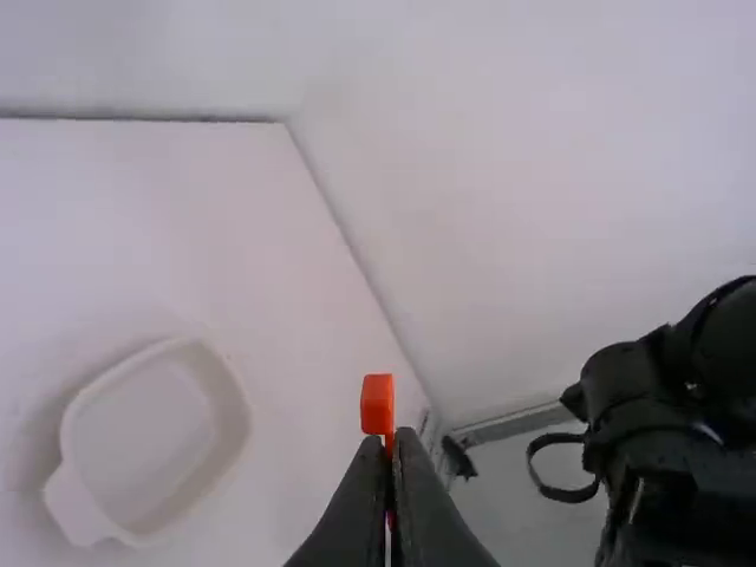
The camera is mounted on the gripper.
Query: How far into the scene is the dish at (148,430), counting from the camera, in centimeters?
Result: about 43.3 centimeters
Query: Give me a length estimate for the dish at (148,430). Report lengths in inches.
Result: about 8.3 inches
